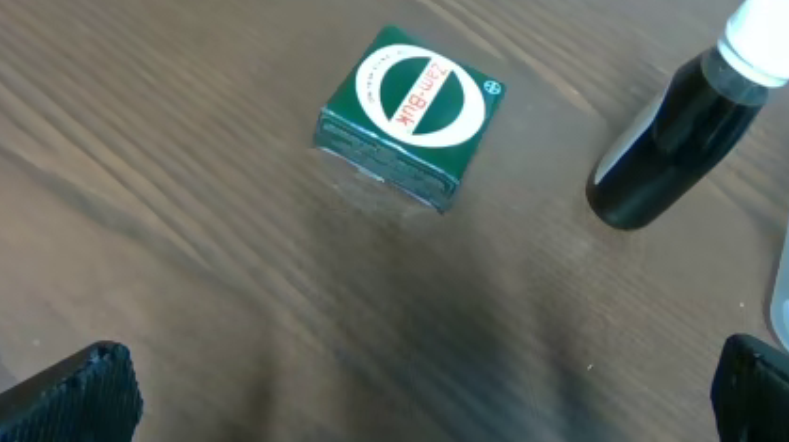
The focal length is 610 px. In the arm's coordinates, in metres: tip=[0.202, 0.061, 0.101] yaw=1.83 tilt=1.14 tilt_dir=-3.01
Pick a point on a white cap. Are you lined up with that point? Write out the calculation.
White cap: pixel (776, 36)
Spot straight below the gripper: below the picture
Gap right in the picture: about 0.126 m
Gap up in the picture: about 0.126 m
Picture right, in the arm's axes = (cos(yaw), sin(yaw)) = (cos(1.83), sin(1.83)) = (-0.256, 0.967)
Picture up, in the arm's axes = (-sin(yaw), cos(yaw)) = (-0.967, -0.256)
Move = gap right * picture right + gap up * picture up = 0.126 * (-0.256, 0.967) + 0.126 * (-0.967, -0.256) = (-0.154, 0.090) m
New position = tip + move = (0.202, 0.061) + (-0.154, 0.090) = (0.048, 0.151) m
Length of the move = sqrt((-0.154)^2 + 0.090^2) = 0.178 m
Lined up (within 0.02 m)? 0.178 >= 0.02, so no
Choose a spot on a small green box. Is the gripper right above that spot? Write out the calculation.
Small green box: pixel (409, 110)
Spot straight below the gripper: below the picture
Gap right in the picture: about 0.023 m
Gap up in the picture: about 0.138 m
Picture right, in the arm's axes = (cos(yaw), sin(yaw)) = (cos(1.83), sin(1.83)) = (-0.256, 0.967)
Picture up, in the arm's axes = (-sin(yaw), cos(yaw)) = (-0.967, -0.256)
Move = gap right * picture right + gap up * picture up = 0.023 * (-0.256, 0.967) + 0.138 * (-0.967, -0.256) = (-0.139, -0.013) m
New position = tip + move = (0.202, 0.061) + (-0.139, -0.013) = (0.063, 0.048) m
Length of the move = sqrt((-0.139)^2 + (-0.013)^2) = 0.140 m
Lined up (within 0.02 m)? 0.140 >= 0.02, so no
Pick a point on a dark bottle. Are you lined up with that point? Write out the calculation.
Dark bottle: pixel (684, 130)
Spot straight below the gripper: below the picture
Gap right in the picture: about 0.122 m
Gap up in the picture: about 0.121 m
Picture right, in the arm's axes = (cos(yaw), sin(yaw)) = (cos(1.83), sin(1.83)) = (-0.256, 0.967)
Picture up, in the arm's axes = (-sin(yaw), cos(yaw)) = (-0.967, -0.256)
Move = gap right * picture right + gap up * picture up = 0.122 * (-0.256, 0.967) + 0.121 * (-0.967, -0.256) = (-0.148, 0.087) m
New position = tip + move = (0.202, 0.061) + (-0.148, 0.087) = (0.054, 0.148) m
Length of the move = sqrt((-0.148)^2 + 0.087^2) = 0.172 m
Lined up (within 0.02 m)? 0.172 >= 0.02, so no
